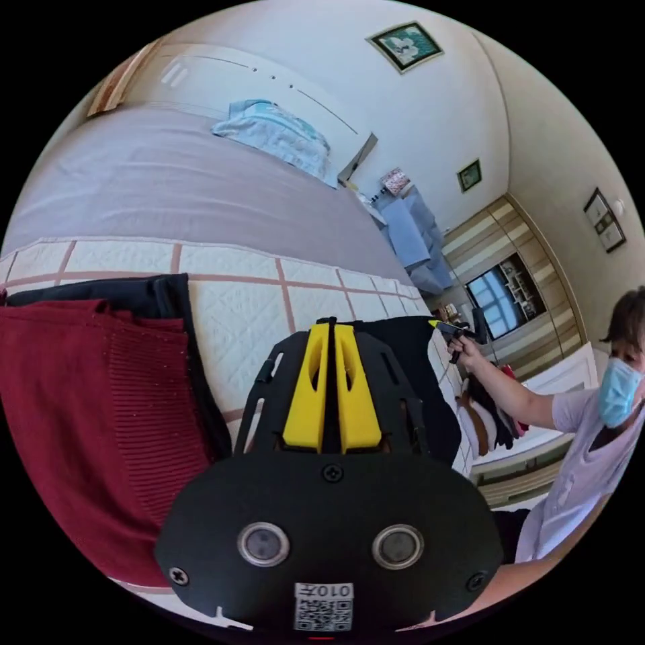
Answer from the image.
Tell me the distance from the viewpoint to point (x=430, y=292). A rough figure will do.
276 cm
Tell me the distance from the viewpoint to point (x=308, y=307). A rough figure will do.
40 cm
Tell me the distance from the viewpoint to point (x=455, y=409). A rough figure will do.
67 cm
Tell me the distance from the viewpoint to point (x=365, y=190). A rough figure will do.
176 cm
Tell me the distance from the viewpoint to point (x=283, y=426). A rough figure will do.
7 cm
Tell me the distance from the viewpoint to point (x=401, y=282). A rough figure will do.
95 cm
